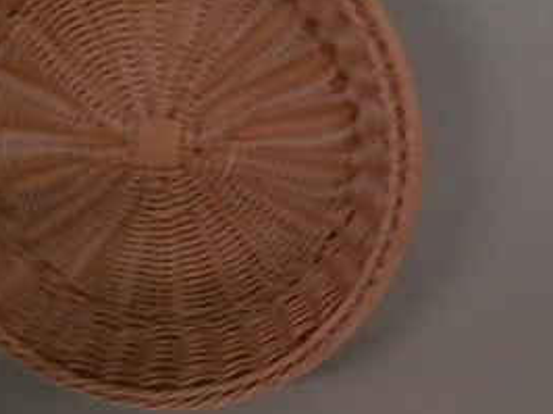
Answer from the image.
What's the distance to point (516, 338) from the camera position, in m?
0.482 m.
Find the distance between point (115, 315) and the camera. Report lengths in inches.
19.7 in.
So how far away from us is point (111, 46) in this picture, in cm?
47.0 cm.
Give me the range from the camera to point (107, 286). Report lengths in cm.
50.2 cm.
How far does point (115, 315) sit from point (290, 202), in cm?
13.0 cm.
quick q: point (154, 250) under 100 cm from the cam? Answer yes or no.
Yes.
